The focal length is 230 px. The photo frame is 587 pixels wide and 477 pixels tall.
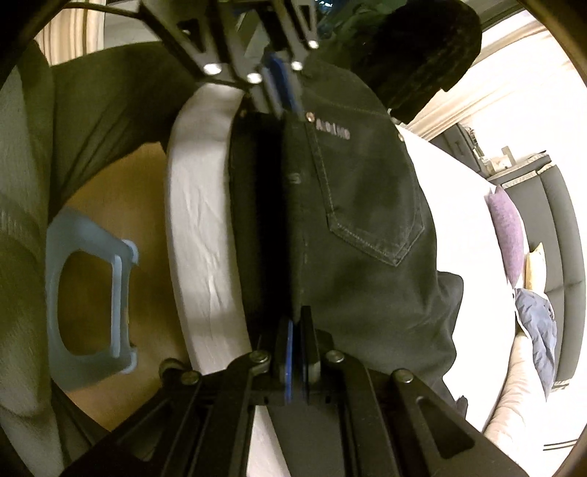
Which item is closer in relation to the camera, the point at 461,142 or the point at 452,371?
the point at 452,371

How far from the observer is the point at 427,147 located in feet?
1.349

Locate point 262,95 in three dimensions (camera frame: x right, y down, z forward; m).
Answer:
(-0.016, -0.092, 0.113)

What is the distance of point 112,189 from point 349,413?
3.208 ft

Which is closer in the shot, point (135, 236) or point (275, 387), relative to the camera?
point (275, 387)

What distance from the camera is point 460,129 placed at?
1096 millimetres

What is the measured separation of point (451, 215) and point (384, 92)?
702 mm

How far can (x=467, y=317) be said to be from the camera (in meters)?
0.334

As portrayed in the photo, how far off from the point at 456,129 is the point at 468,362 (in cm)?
159.6

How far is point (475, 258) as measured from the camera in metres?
0.411

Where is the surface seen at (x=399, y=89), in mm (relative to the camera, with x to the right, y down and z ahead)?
(465, -672, 693)

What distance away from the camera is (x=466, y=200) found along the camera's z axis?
1.530 ft

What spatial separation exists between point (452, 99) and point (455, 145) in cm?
38.3

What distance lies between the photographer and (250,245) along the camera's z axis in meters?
0.138

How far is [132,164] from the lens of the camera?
28.09 inches

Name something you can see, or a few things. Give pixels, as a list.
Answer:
- pale blue plastic stool (87, 293)
- pocket panel (367, 191)

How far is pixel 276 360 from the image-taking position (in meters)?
0.077

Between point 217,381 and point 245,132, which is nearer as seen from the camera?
point 217,381
